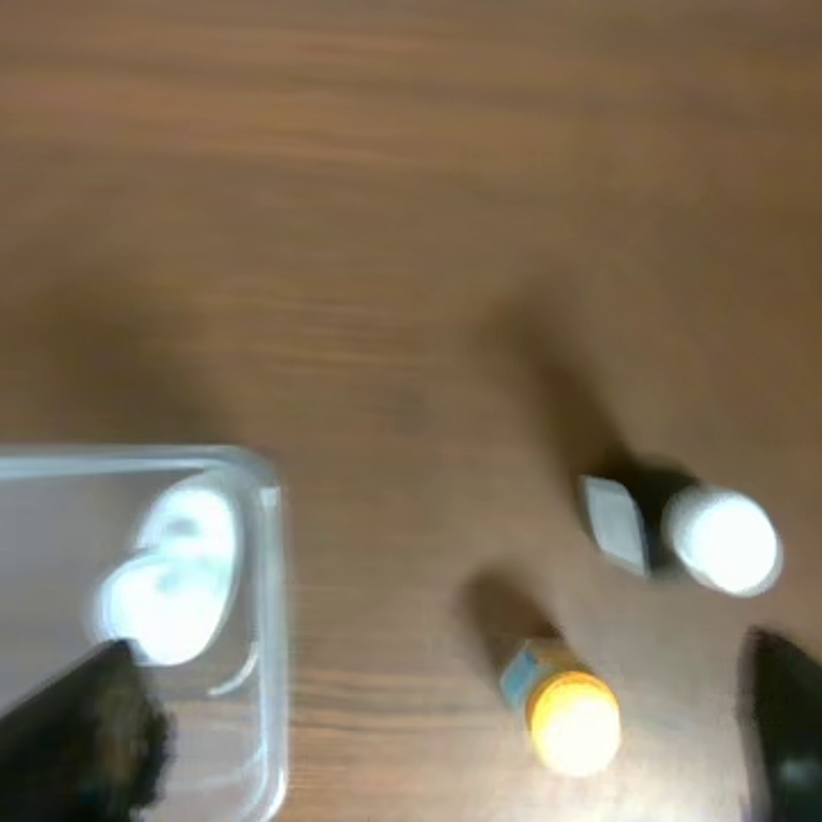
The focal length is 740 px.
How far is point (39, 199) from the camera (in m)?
0.34
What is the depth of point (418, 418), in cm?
35.6
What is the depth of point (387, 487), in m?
0.35
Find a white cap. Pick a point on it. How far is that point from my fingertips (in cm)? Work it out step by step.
Where the fingertips would meet: at (414, 680), depth: about 9.5 cm
White cap: at (720, 533), depth: about 25.6 cm
Ahead = object depth - fingertip depth = 25.6 - 9.5 = 16.1 cm
Right of the fingertips: about 10.5 cm
Down from the fingertips: about 0.8 cm
Total distance = sqrt(ahead^2 + right^2 + down^2) = sqrt(16.1^2 + 10.5^2 + 0.8^2) = 19.2 cm
